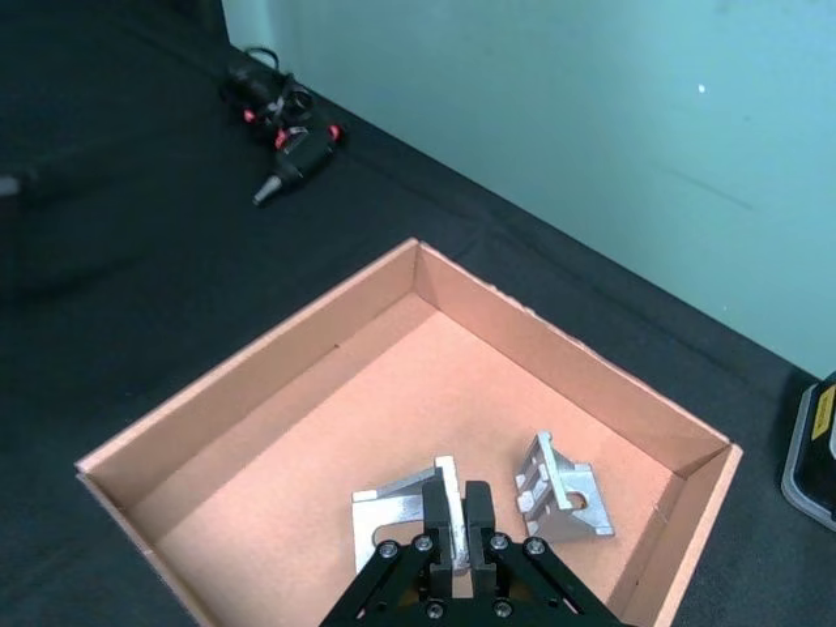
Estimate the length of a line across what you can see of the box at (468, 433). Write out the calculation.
Physical span ≈ 26.7 cm
Edges: (119, 433), (721, 433)
Apparent span = 721 − 119 = 602 px
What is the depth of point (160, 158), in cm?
39.7
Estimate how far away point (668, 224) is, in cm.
62.1
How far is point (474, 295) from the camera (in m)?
0.297
